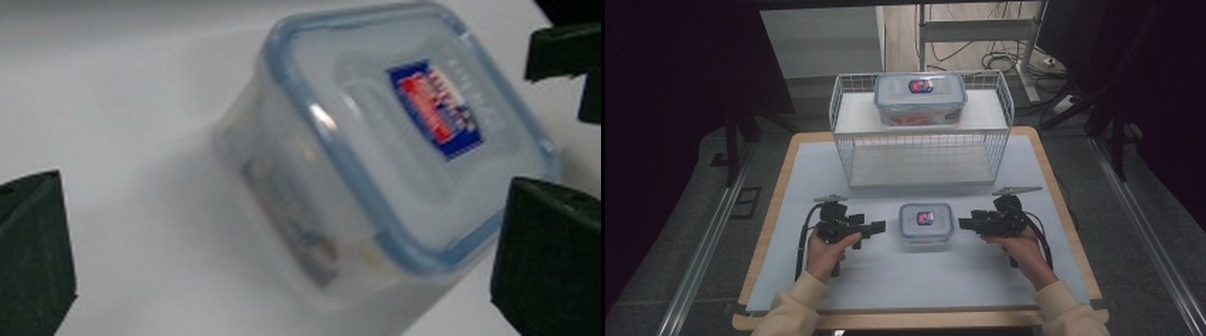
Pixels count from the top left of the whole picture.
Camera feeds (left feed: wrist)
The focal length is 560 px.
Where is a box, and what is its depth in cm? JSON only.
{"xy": [401, 132], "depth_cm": 17.4}
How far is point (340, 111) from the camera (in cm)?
16.2
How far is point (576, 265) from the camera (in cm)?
8.6
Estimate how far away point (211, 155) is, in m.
0.20
